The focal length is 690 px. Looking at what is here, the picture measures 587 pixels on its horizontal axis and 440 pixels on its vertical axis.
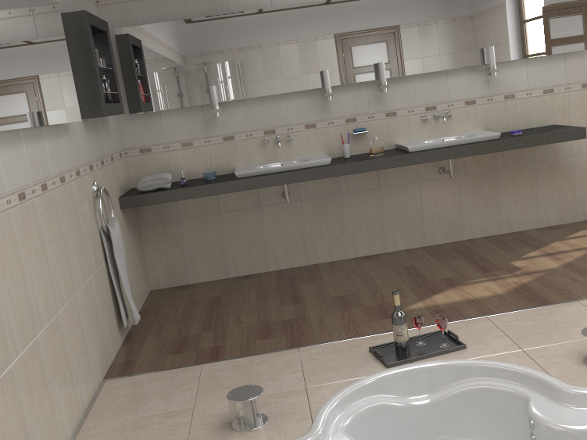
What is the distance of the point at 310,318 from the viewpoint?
4.03m

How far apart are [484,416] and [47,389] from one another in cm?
182

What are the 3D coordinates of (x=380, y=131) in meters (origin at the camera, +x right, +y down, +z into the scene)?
(0.65, -0.66, 5.13)

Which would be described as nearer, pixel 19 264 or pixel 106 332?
pixel 19 264

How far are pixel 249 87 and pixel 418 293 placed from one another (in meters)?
1.91

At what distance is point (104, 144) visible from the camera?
4.44m

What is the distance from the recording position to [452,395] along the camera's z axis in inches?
120

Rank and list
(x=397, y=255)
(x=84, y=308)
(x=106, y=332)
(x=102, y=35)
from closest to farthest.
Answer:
(x=84, y=308) < (x=106, y=332) < (x=102, y=35) < (x=397, y=255)

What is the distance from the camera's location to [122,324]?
13.7 feet

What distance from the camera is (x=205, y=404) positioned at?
10.1 feet

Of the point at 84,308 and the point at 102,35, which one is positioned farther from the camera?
the point at 102,35

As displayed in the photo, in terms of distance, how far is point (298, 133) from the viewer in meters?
5.09

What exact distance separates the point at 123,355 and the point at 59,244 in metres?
0.96

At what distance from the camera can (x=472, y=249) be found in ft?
16.4

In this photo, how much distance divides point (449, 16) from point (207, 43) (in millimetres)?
1737

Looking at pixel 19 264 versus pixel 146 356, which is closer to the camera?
pixel 19 264

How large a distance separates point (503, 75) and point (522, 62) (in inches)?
6.7

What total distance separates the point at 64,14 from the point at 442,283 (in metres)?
2.71

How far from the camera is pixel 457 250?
503 centimetres

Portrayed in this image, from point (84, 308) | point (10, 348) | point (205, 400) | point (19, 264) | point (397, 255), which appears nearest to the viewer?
point (10, 348)

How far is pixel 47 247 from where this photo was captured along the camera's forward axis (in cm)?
303

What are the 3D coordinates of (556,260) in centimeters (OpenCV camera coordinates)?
(170, 26, 441)

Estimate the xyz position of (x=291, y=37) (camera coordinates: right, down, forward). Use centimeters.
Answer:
(-1, -129, 489)
